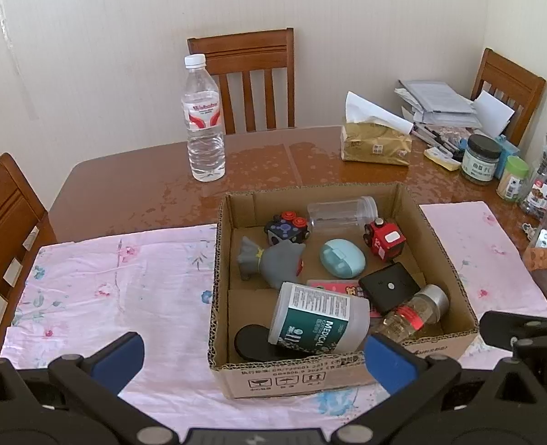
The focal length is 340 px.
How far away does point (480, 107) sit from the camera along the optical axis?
1228 millimetres

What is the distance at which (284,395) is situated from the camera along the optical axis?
301mm

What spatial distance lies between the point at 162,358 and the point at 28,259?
331mm

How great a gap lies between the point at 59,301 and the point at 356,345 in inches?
15.22

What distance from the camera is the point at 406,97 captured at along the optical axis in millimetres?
1224

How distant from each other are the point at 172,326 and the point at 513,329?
0.34 meters

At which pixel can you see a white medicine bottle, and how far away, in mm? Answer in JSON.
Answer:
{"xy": [318, 323], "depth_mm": 283}

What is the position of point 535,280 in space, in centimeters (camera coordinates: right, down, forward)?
(39.3, 7.5, 39.0)

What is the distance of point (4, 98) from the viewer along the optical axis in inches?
41.01

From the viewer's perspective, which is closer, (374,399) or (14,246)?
(374,399)

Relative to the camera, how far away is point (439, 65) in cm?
130.2

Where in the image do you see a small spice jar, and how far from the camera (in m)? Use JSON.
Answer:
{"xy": [416, 311], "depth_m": 0.307}

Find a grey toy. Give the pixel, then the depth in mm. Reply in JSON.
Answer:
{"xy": [273, 259], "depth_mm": 375}

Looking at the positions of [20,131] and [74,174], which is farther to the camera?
[20,131]

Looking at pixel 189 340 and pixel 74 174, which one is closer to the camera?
pixel 189 340

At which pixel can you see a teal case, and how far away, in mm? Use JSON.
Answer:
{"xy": [342, 258], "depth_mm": 394}

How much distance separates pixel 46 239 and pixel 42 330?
20.5 cm

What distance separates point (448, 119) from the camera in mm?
1110

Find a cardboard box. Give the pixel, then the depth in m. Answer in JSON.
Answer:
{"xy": [341, 371], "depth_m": 0.275}

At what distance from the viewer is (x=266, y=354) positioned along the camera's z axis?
0.32 meters

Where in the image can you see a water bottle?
(204, 120)

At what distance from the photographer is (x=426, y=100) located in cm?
117.6

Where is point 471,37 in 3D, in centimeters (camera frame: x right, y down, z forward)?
(92.3, -88.0, 120.7)
